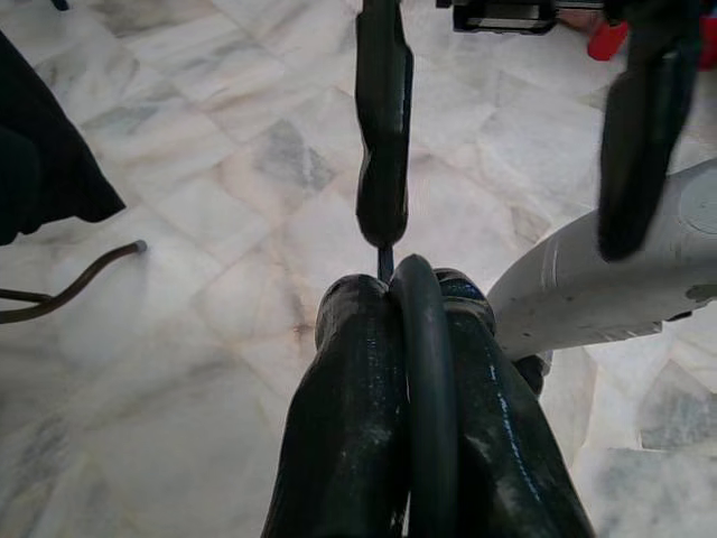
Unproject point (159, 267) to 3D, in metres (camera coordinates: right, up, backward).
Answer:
(-0.453, 0.000, -1.011)

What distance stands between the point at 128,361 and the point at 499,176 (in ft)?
2.946

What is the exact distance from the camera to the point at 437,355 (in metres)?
0.064

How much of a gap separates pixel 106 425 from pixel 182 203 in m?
0.509

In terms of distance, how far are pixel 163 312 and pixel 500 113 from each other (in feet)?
3.011

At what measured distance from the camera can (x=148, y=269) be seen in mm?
1010

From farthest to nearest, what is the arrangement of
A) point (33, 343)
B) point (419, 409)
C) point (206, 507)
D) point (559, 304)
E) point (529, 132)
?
point (529, 132)
point (33, 343)
point (206, 507)
point (559, 304)
point (419, 409)

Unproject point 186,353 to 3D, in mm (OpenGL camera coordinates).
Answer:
(-356, -174, -916)

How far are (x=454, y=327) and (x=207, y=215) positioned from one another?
107.2 cm

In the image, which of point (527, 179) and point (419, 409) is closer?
point (419, 409)

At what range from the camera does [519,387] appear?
63mm

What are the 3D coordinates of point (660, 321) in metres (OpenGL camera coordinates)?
(0.188, -0.034, -0.286)

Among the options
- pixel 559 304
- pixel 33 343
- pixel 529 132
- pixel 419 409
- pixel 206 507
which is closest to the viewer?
pixel 419 409

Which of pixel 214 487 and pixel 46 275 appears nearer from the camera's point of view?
pixel 214 487

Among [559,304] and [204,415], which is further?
[204,415]

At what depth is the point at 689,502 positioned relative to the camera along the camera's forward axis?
75.9 centimetres

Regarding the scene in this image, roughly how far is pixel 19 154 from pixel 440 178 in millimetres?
851

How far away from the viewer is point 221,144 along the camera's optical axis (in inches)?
45.72

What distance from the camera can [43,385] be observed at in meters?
0.912

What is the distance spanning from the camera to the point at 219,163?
1133 millimetres

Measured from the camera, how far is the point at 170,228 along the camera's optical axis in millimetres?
1056

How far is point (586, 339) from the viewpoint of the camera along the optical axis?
0.343 m

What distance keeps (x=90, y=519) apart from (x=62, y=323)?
396 mm
